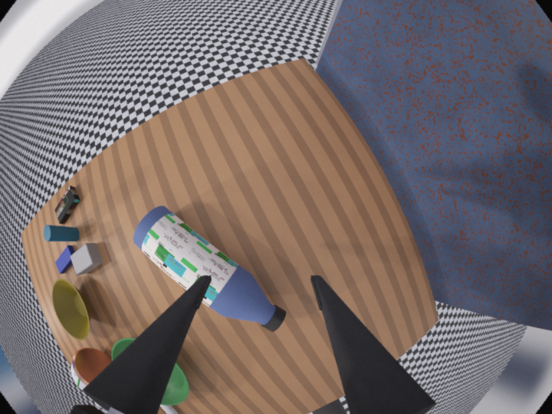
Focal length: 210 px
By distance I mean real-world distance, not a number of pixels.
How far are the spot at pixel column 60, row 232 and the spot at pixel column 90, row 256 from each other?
0.06 m
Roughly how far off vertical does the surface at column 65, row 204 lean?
89 degrees
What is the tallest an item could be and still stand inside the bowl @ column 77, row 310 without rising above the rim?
0.03 m
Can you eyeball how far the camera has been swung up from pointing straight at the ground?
9 degrees
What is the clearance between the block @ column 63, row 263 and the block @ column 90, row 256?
0.01 m
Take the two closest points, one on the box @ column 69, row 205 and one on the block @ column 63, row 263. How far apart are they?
0.04 m
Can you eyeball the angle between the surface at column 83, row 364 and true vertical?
0 degrees
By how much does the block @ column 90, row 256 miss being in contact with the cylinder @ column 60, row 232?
0.02 m
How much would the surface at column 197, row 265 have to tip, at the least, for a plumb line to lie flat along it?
72 degrees
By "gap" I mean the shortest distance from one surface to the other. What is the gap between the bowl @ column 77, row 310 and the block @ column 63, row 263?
0.03 m
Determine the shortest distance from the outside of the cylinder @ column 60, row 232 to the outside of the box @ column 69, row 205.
0.02 m
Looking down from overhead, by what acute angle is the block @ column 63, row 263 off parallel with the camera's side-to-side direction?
38 degrees
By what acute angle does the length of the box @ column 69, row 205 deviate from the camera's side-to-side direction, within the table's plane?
43 degrees
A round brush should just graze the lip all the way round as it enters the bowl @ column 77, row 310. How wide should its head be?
0.10 m
